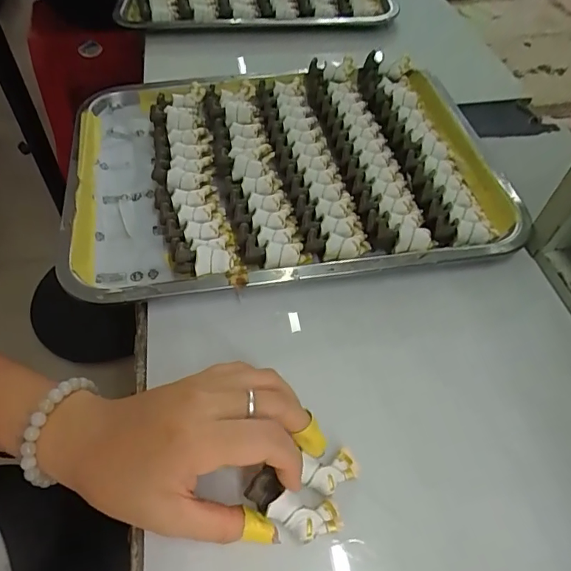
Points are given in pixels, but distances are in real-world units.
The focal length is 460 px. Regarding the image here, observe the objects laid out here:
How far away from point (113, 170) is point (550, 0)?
2.097 ft

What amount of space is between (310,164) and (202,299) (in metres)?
0.154

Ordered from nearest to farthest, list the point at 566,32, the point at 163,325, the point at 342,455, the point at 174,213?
the point at 342,455, the point at 163,325, the point at 174,213, the point at 566,32

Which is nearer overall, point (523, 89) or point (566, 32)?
point (523, 89)

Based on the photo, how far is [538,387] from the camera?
298mm

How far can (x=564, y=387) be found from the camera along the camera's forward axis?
0.971ft

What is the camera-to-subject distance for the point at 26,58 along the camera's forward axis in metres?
1.256

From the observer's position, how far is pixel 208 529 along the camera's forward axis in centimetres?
22.0

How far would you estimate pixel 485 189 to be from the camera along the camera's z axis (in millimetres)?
393

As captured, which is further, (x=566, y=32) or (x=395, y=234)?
(x=566, y=32)

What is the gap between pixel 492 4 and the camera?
0.658m

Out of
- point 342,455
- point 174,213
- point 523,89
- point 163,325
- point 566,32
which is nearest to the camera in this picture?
point 342,455

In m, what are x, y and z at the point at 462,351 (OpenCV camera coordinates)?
(0.115, 0.043, 0.312)

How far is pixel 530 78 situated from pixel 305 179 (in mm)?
341

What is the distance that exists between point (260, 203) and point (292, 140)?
0.269ft

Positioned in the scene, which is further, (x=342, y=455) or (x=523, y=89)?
(x=523, y=89)

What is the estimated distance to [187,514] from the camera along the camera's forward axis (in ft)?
0.711

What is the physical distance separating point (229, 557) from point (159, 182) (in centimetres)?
27.2

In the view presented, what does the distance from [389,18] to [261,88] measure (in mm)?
238

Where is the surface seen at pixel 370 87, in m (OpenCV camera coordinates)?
(0.081, -0.193, 0.454)

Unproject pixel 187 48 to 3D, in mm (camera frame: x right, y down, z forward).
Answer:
(-128, -305, 581)

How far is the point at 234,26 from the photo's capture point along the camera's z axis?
56.4cm

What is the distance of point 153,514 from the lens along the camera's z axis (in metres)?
0.213
